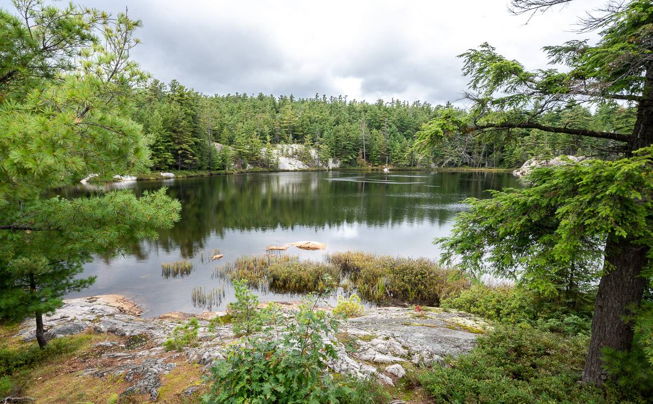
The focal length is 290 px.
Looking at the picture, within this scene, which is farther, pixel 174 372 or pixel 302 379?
pixel 174 372

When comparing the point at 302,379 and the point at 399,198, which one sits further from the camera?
the point at 399,198

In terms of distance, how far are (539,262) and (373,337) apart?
12.4 feet

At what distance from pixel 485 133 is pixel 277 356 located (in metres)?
4.76

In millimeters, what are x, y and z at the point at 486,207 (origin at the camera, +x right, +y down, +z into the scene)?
(2320, 79, 4156)

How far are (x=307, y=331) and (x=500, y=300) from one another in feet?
24.9

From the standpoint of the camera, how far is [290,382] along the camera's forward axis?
298cm

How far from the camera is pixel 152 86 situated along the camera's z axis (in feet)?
15.3

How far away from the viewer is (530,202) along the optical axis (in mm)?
3602

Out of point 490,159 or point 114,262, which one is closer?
point 114,262

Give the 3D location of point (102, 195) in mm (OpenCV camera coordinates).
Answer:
(-3714, -116, 4758)

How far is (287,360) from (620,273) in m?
4.41

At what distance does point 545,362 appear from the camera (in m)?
4.54

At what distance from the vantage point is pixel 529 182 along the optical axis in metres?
4.48

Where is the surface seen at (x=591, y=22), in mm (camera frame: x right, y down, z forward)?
(3579, -2431, 3867)

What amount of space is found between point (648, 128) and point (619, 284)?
206 cm

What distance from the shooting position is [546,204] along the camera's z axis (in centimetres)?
364

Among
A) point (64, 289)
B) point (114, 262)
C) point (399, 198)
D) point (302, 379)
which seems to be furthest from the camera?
point (399, 198)

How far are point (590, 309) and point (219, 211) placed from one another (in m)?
25.9

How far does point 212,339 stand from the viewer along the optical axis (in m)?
6.10

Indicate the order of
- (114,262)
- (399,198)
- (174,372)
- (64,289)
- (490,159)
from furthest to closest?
(490,159) > (399,198) > (114,262) > (64,289) > (174,372)

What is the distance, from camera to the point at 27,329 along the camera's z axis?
290 inches

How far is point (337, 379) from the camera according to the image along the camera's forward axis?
4.00 meters
